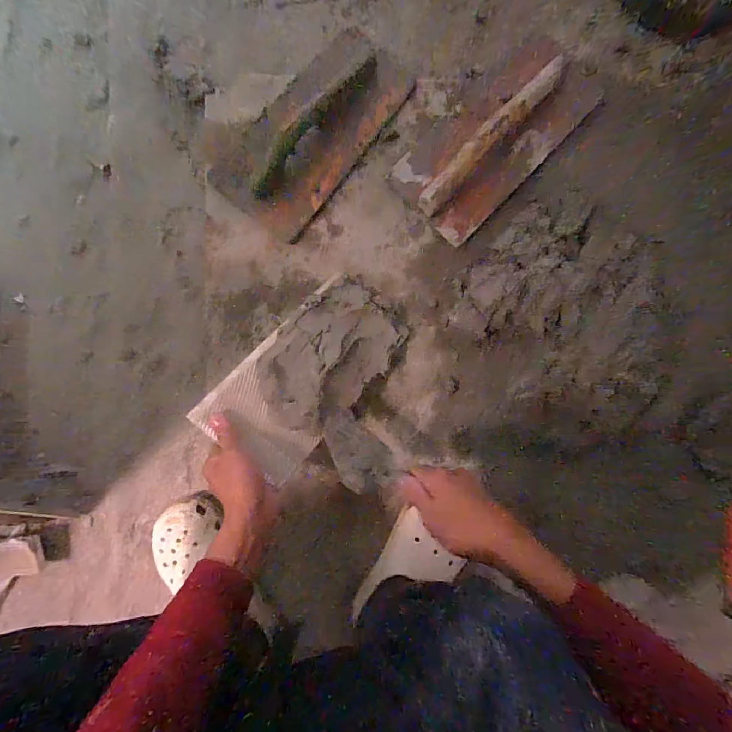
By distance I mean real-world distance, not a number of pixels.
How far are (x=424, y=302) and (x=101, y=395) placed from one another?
1.557 feet

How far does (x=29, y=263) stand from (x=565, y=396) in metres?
0.748

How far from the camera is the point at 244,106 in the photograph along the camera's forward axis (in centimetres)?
55.1

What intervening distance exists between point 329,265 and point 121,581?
0.535m

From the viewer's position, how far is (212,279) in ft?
1.799

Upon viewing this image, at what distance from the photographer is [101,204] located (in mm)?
558

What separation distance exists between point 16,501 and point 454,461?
0.601 m

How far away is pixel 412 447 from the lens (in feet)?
1.824

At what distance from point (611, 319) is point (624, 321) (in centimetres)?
1.3

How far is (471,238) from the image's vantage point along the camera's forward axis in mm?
556

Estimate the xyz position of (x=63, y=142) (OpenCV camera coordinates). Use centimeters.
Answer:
(-43.4, -32.0, 55.6)

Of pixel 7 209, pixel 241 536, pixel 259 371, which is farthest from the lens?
pixel 7 209

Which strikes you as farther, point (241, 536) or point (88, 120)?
point (88, 120)

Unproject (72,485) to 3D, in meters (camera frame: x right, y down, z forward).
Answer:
(-0.408, 0.166, 0.539)

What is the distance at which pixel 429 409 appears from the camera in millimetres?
557

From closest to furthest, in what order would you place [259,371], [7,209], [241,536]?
1. [241,536]
2. [259,371]
3. [7,209]

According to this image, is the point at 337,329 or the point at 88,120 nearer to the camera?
the point at 337,329

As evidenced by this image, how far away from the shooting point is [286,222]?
54.4cm

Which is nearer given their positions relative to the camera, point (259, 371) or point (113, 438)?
point (259, 371)

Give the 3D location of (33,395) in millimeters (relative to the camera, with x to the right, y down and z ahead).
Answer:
(-460, 40, 537)

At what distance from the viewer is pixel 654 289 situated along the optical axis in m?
0.473

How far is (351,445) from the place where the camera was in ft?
1.514

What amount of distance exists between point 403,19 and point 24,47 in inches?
21.62
